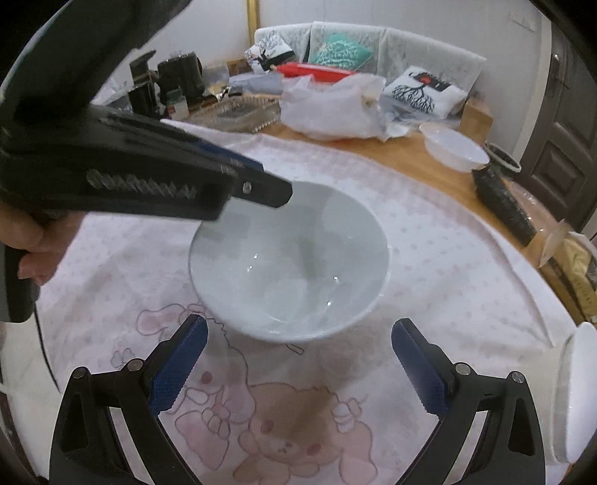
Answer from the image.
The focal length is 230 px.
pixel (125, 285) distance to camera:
17.6 centimetres
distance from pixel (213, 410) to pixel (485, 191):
39.0 centimetres
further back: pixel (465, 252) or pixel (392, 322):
Pixel (465, 252)
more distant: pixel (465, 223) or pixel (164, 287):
Pixel (465, 223)
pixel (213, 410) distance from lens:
11.8 centimetres
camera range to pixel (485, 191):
23.4 centimetres
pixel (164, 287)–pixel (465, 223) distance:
32.2 centimetres
